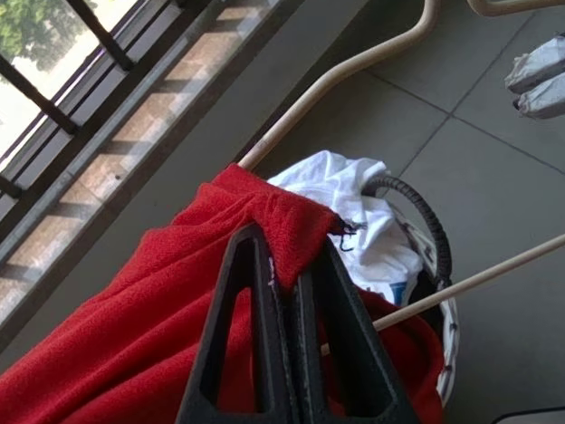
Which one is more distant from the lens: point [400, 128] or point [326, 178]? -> point [400, 128]
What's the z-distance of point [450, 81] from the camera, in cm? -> about 116.9 centimetres
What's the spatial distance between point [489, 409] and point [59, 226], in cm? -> about 73.4 centimetres
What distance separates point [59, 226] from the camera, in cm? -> about 91.2 centimetres
